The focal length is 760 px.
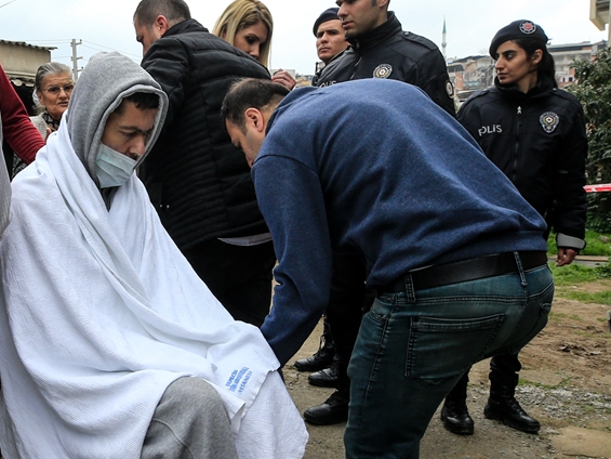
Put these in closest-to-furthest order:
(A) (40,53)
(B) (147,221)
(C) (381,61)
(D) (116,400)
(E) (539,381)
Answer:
(D) (116,400) → (B) (147,221) → (C) (381,61) → (E) (539,381) → (A) (40,53)

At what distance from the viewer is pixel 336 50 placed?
16.8ft

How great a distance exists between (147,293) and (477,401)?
268cm

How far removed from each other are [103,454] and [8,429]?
390 millimetres

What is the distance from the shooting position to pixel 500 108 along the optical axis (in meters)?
4.23

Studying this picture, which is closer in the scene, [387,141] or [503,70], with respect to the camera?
[387,141]

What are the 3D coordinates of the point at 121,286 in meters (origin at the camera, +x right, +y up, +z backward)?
(-0.53, -0.16, -2.15)

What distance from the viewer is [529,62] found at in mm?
4179

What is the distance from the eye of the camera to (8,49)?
21922 millimetres

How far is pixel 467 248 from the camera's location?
1999 millimetres

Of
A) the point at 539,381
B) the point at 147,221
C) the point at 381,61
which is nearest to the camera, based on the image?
the point at 147,221

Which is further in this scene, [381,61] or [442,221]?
[381,61]

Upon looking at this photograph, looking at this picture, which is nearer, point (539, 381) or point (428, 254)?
point (428, 254)

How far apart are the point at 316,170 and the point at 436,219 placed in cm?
33

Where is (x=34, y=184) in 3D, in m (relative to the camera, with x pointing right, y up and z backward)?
(-0.79, 0.13, -2.14)

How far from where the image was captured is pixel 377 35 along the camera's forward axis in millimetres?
3821

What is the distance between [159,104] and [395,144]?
0.77 meters

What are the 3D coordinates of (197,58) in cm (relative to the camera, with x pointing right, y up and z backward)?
(-42, 65, -296)

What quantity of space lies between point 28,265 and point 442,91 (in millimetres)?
2333

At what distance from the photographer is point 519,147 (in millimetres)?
4148

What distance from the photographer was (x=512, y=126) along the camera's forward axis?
4188mm

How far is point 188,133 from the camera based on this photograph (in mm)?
2946

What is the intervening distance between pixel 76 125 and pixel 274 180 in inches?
26.1
